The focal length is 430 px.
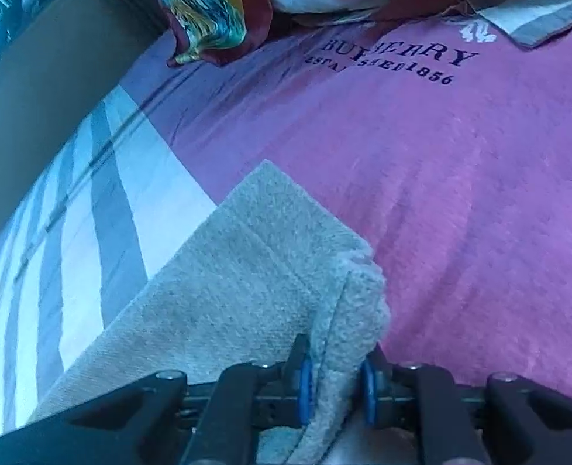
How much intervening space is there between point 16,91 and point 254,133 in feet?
5.759

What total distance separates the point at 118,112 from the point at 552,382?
0.808 metres

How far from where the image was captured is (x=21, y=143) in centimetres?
160.5

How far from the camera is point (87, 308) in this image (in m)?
0.320

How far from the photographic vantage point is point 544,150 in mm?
149

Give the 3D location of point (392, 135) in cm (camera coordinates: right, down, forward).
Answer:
(5.3, -4.9, 21.4)

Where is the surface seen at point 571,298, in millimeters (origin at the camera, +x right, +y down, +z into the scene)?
(84, 19, 109)

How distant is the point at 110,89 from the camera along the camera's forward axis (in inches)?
67.34

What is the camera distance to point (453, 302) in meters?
0.137

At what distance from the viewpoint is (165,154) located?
410mm

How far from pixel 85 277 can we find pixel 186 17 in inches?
18.64

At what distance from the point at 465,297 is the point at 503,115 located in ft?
0.306

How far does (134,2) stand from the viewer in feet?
5.071

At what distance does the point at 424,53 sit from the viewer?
0.246 meters

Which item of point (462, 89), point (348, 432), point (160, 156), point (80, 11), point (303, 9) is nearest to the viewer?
point (348, 432)

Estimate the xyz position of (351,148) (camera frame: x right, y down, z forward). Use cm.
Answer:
(3.4, -4.4, 22.7)

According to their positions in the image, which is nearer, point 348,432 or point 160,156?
point 348,432

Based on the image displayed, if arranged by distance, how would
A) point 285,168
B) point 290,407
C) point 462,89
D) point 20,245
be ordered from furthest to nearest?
point 20,245 → point 285,168 → point 462,89 → point 290,407

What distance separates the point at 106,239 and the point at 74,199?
23.2 cm

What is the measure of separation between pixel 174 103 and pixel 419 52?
344 mm

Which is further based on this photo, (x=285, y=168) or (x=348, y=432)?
(x=285, y=168)

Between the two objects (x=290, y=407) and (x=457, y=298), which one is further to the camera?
(x=457, y=298)

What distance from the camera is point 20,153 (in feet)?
5.286
